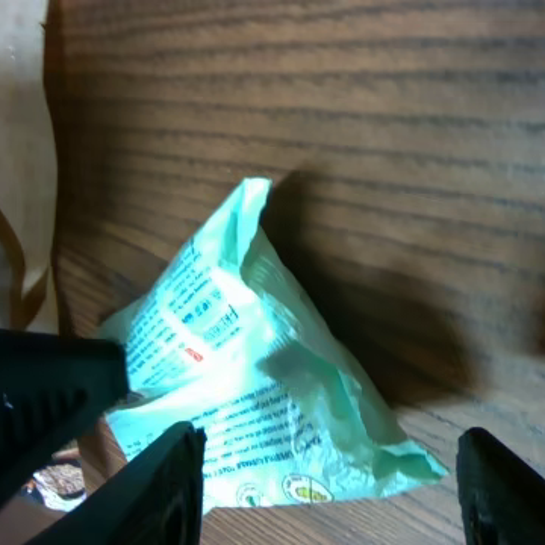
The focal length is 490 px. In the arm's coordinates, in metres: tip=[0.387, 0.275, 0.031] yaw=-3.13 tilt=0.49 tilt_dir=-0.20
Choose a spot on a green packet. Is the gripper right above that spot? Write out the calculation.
Green packet: at (242, 368)
Where the gripper would land: (374, 411)
Error right in the picture ≈ -0.033 m
Error up in the picture ≈ 0.003 m
Picture right, in the arm's axes = (cos(yaw), sin(yaw)) = (cos(-3.13), sin(-3.13)) = (-1.000, -0.012)
Picture up, in the arm's axes = (-sin(yaw), cos(yaw)) = (0.012, -1.000)
Move = error right · picture right + error up · picture up = -0.033 · (-1.000, -0.012) + 0.003 · (0.012, -1.000) = (0.033, -0.003) m
New position = tip + move = (0.387, 0.275) + (0.033, -0.003) = (0.420, 0.272) m
Distance to move = √(0.033² + (-0.003)²) = 0.033 m
Lined up (within 0.02 m)? 0.033 ≥ 0.02, so no
